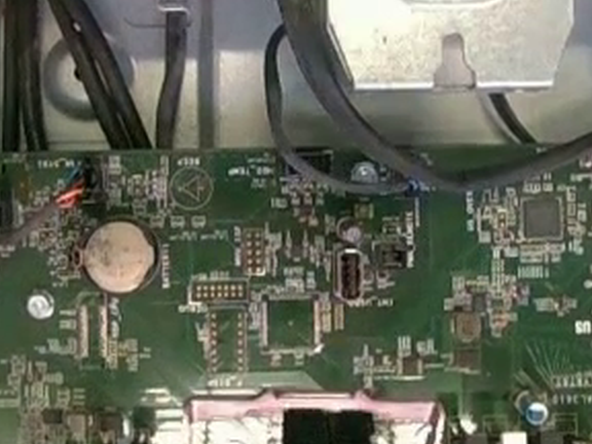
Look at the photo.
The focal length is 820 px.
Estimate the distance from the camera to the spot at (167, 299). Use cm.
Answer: 23.9
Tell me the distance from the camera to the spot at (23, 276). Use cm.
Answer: 23.7
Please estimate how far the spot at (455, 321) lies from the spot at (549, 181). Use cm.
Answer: 4.9
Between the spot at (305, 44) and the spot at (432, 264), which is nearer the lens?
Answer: spot at (305, 44)
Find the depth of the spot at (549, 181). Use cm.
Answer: 24.1
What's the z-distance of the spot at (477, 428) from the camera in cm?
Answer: 24.3
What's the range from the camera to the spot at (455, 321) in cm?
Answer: 24.1
